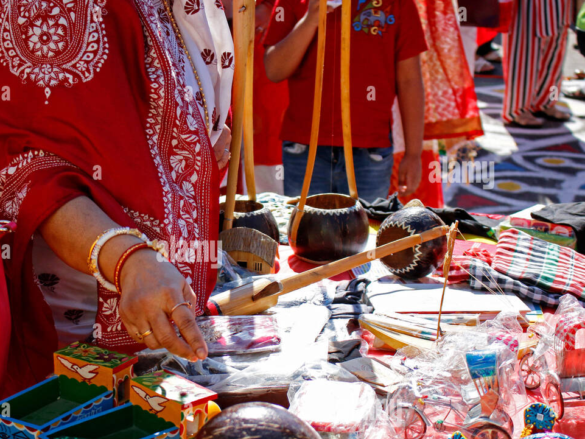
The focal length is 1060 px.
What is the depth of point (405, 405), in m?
1.062
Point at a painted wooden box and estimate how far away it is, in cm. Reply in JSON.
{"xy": [125, 430], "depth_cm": 100.2}
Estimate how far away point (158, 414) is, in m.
0.981
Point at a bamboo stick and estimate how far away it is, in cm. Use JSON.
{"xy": [299, 280], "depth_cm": 133.5}
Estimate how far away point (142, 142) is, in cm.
116.0
